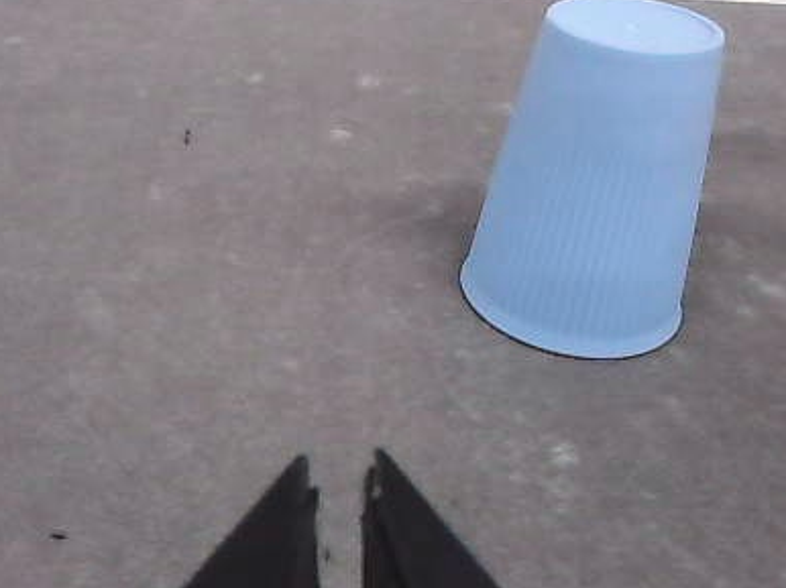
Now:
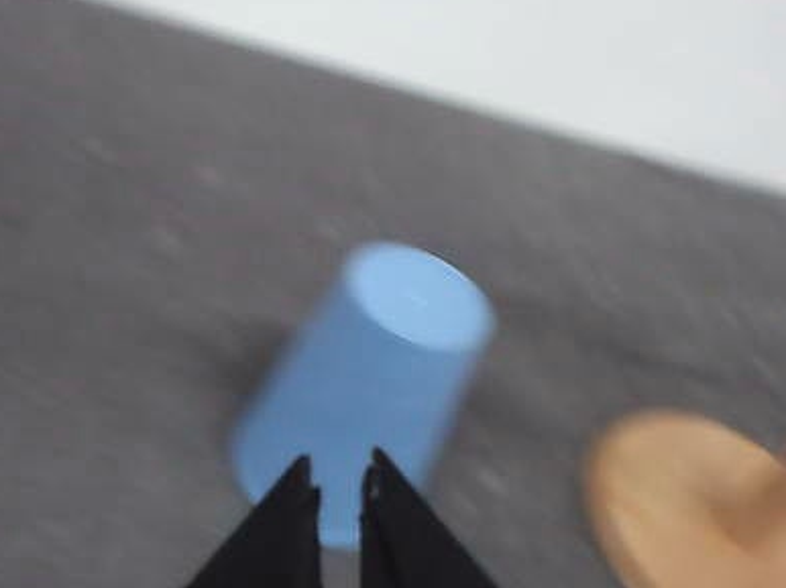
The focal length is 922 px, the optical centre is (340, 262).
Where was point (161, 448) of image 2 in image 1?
[375, 292]
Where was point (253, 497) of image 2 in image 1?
[488, 323]
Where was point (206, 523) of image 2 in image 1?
[442, 350]
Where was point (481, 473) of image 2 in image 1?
[751, 282]
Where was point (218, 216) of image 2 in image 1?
[387, 110]
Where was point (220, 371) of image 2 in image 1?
[422, 226]
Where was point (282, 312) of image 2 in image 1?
[475, 174]
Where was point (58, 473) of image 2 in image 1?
[269, 321]
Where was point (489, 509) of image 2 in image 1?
[773, 313]
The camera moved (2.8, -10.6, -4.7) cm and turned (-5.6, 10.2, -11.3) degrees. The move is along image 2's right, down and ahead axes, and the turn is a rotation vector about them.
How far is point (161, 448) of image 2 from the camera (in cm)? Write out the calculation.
Match in image 1: (375, 292)
Lens distortion: small
Without the rotation = (375, 292) rotated by (5.6, -10.2, 11.3) degrees = (213, 192)
Shift in y = 192 - 448 = -256 px
Pixels from centre = 192 - 262 = -70 px
Depth = (focal length * move down - pixels from centre * move ahead) / shift = (922 * (-10.6) - (-70) * (-4.7)) / (-256) = (-9773.2 - 329) / (-256) = -10102.2 / (-256) = 39.5 cm
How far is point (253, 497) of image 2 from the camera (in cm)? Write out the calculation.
Match in image 1: (488, 323)
Lens distortion: small
Without the rotation = (488, 323) rotated by (5.6, -10.2, 11.3) degrees = (318, 244)
Shift in y = 244 - 497 = -253 px
Pixels from centre = 244 - 262 = -18 px
Depth = (focal length * move down - pixels from centre * move ahead) / shift = (922 * (-10.6) - (-18) * (-4.7)) / (-253) = (-9773.2 - 84.6) / (-253) = -9857.8 / (-253) = 39.0 cm
